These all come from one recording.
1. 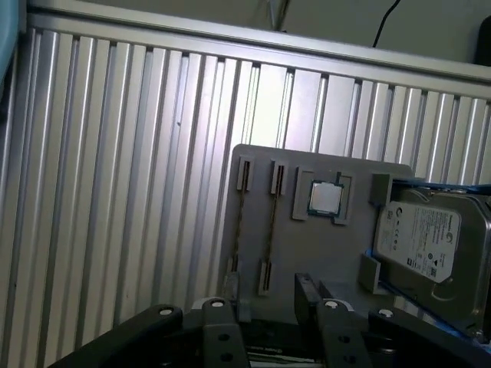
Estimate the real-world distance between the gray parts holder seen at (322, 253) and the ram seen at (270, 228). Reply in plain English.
The Euclidean distance from the gray parts holder seen at (322, 253) to the ram seen at (270, 228) measures 6.7 centimetres.
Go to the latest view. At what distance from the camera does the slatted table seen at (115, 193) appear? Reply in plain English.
The depth of the slatted table seen at (115, 193) is 33.7 centimetres.
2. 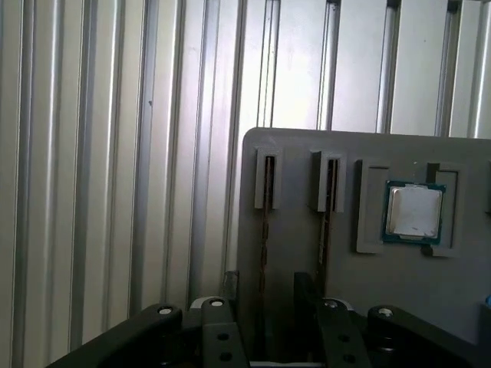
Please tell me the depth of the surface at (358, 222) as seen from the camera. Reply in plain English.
The surface at (358, 222) is at a depth of 18.7 centimetres.
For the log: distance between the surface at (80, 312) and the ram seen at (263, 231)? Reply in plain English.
Going straight from the surface at (80, 312) to the ram seen at (263, 231) covers 13.9 centimetres.
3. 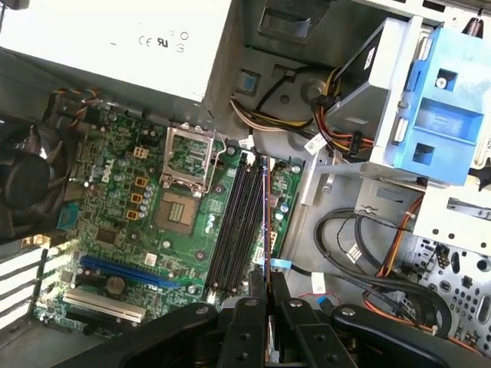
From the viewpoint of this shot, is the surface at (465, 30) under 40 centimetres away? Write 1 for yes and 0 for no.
1
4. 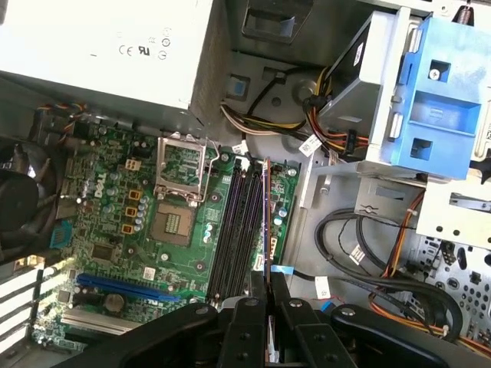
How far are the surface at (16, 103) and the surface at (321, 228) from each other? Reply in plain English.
As the crow flies, the surface at (16, 103) to the surface at (321, 228) is 29.6 centimetres.
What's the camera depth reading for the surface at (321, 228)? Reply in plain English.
The camera depth at the surface at (321, 228) is 32.8 centimetres.
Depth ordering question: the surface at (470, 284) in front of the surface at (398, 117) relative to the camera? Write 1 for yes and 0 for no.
0
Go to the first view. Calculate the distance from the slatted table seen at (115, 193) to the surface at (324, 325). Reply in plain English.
The segment joining the slatted table seen at (115, 193) and the surface at (324, 325) has a length of 29.8 centimetres.
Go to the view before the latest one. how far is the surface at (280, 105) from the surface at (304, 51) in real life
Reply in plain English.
The 3D distance between the surface at (304, 51) and the surface at (280, 105) comes to 6.0 centimetres.
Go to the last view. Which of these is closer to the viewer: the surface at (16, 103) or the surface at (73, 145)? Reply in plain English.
Between the surface at (16, 103) and the surface at (73, 145), the one closer to the camera is the surface at (16, 103).
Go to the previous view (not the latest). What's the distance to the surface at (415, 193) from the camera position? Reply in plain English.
From where the picture was taken, the surface at (415, 193) is about 28.2 centimetres away.
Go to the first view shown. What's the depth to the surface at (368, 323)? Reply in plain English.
The surface at (368, 323) has a depth from the camera of 10.9 centimetres.
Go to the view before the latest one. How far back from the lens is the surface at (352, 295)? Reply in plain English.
Along the camera's viewing axis, the surface at (352, 295) is 34.0 centimetres out.
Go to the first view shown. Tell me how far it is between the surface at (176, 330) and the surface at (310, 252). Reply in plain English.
The straight-line distance between the surface at (176, 330) and the surface at (310, 252) is 26.2 centimetres.
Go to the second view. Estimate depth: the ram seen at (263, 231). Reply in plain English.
By my estimate, the ram seen at (263, 231) is 18.9 centimetres from the camera.
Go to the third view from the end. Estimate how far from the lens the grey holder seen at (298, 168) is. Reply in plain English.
The estimated depth of the grey holder seen at (298, 168) from the camera is 19.1 centimetres.
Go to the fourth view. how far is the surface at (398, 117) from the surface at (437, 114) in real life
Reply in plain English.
From the surface at (437, 114) to the surface at (398, 117) it is 2.3 centimetres.
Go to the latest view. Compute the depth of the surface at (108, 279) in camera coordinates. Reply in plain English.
Seen from the camera, the surface at (108, 279) lies at a depth of 31.9 centimetres.
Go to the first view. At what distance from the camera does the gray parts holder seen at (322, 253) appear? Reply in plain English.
Looking through the camera, the gray parts holder seen at (322, 253) is about 34.2 centimetres away.
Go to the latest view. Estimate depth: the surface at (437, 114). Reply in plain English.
Seen from the camera, the surface at (437, 114) lies at a depth of 16.9 centimetres.
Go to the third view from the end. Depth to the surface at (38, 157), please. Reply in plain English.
Seen from the camera, the surface at (38, 157) lies at a depth of 20.1 centimetres.
